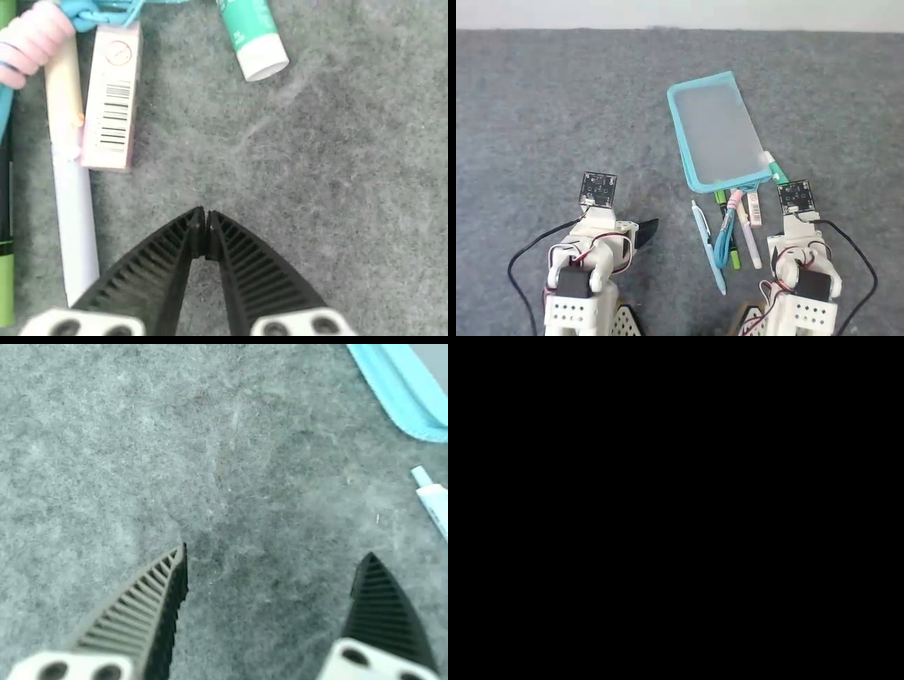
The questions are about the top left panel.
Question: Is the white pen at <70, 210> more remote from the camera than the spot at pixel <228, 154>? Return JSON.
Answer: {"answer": false}

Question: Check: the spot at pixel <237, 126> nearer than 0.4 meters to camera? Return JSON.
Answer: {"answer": true}

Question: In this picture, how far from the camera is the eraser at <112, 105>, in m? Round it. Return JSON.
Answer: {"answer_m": 0.14}

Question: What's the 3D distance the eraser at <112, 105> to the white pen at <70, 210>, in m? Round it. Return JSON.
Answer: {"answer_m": 0.05}

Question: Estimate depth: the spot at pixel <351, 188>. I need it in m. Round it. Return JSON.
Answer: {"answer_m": 0.16}

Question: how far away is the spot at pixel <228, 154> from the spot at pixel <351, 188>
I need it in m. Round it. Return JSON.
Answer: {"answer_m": 0.07}

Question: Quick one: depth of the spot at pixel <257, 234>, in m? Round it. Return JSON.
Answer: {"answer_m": 0.15}

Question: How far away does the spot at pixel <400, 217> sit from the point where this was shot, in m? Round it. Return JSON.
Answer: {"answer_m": 0.16}

